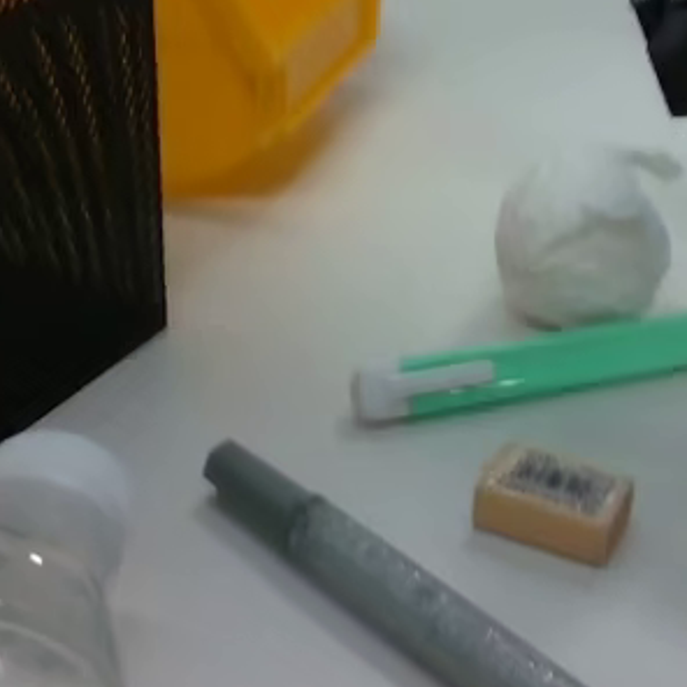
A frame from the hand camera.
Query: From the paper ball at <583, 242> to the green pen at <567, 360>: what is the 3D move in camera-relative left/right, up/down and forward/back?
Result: left: 5mm / down: 32mm / back: 3mm
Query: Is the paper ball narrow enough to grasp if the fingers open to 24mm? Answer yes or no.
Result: no
